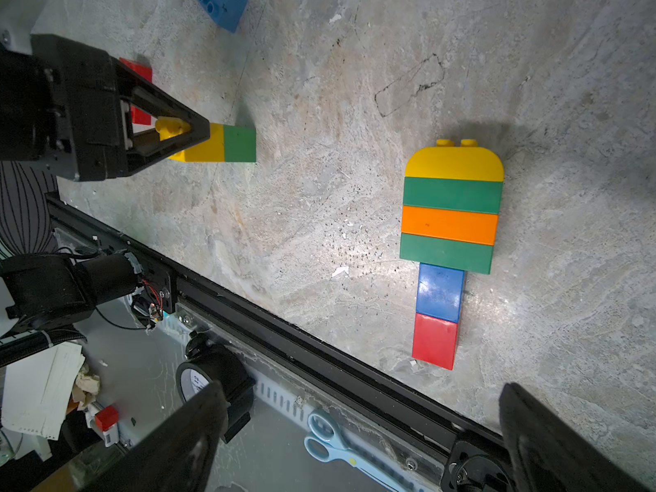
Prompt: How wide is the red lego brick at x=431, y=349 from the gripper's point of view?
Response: about 3.2 cm

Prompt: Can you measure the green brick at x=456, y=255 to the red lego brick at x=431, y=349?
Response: about 7.4 cm

